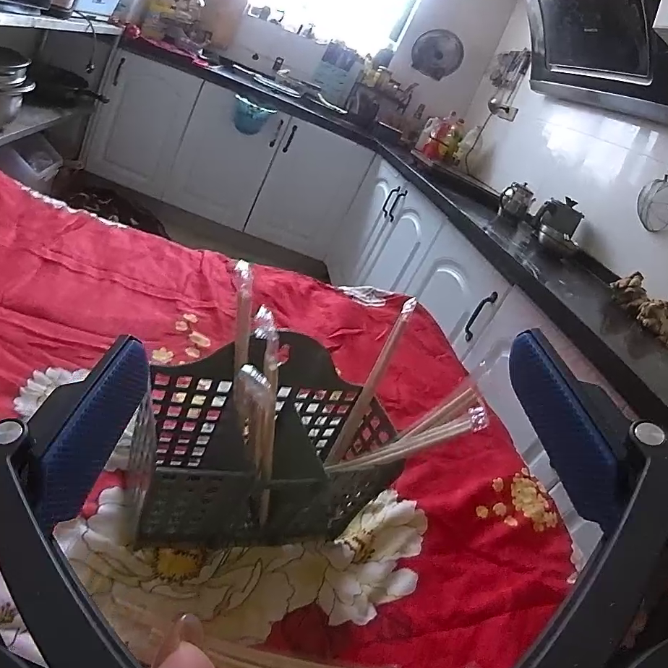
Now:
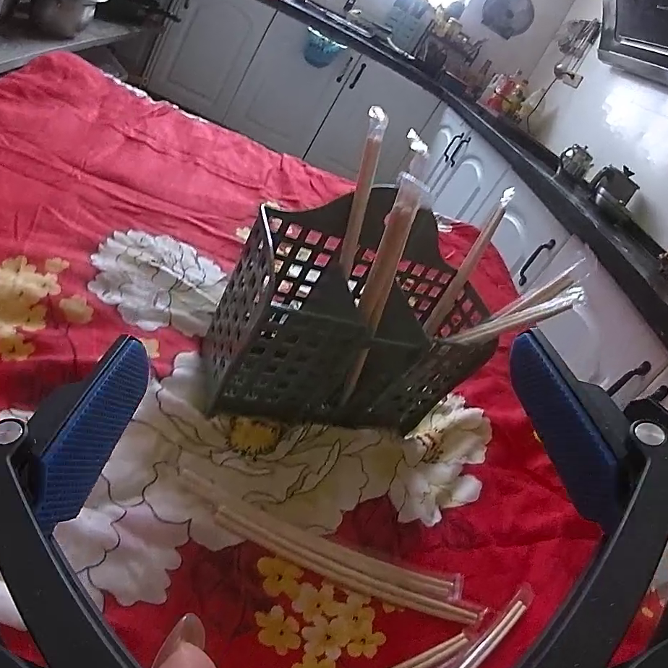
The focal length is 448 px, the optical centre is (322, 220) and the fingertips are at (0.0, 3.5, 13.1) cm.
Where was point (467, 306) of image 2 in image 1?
[374, 423]
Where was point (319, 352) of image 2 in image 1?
[220, 496]
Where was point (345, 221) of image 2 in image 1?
[231, 367]
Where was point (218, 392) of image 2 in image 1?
[138, 530]
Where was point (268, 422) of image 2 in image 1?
[190, 550]
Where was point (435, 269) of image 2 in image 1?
[338, 390]
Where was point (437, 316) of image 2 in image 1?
[344, 439]
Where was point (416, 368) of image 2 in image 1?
[326, 490]
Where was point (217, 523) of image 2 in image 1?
[152, 643]
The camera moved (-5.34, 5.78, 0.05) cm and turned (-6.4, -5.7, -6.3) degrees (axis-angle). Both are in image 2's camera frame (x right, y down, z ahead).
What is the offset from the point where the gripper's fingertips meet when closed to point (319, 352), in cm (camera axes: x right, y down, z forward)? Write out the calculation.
Same point in image 1: (220, 496)
Lens distortion: too large to triangulate
Estimated depth ≈ 24.9 cm
Right of the camera ≈ -0.2 cm
Down from the camera ≈ 7.6 cm
Offset = (right, down, depth) − fingertips = (-0.2, 7.6, 24.9) − (0.0, 3.5, 13.1) = (-0.2, 4.1, 11.8) cm
If I closed now, would that point be between the fingertips? no
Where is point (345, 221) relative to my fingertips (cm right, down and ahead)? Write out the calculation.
Same point in image 1: (231, 367)
Lens distortion: too large to triangulate
Estimated depth ≈ 28.7 cm
Right of the camera = (x − centre x) × depth ÷ focal length = (345 − 322) × 28.7 ÷ 448 = 1.5 cm
Down from the camera = (y − centre y) × depth ÷ focal length = (221 − 220) × 28.7 ÷ 448 = 0.1 cm
Offset = (right, down, depth) − fingertips = (1.5, 0.1, 28.7) − (0.0, 3.5, 13.1) = (1.5, -3.4, 15.6) cm
If I closed now, would that point be between the fingertips? no
